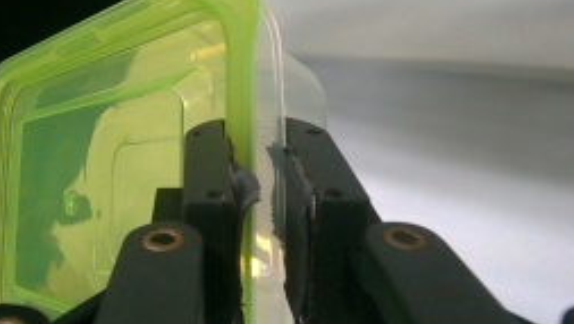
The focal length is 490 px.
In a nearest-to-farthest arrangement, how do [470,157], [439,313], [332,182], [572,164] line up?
1. [439,313]
2. [332,182]
3. [572,164]
4. [470,157]

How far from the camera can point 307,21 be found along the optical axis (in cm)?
35.2

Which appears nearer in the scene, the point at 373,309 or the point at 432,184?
the point at 373,309

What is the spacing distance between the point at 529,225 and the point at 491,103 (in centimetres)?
6.3

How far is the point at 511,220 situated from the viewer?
231mm

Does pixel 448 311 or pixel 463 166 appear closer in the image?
pixel 448 311

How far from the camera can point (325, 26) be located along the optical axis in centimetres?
33.8

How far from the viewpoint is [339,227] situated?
8.0cm

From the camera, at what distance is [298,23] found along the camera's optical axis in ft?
1.173

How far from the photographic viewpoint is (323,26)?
33.9cm

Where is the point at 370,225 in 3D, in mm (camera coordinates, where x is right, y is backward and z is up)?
(13, -80, -10)

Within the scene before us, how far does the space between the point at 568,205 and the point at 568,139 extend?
0.094 feet

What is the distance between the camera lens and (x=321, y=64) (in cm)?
34.5

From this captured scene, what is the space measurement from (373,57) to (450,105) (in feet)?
0.178

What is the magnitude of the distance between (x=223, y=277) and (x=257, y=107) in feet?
0.132

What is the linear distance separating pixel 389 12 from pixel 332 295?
0.826 feet

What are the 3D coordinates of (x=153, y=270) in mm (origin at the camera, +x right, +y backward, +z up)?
(-18, -65, -15)

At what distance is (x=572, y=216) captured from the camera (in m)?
0.216

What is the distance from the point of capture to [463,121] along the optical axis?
26.2 centimetres

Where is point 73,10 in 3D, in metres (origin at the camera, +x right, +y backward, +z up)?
(-0.508, -1.099, 0.363)

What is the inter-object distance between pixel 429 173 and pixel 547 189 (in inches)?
2.11

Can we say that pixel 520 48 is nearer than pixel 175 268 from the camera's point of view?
No

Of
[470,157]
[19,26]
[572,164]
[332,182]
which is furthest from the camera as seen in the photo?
[19,26]
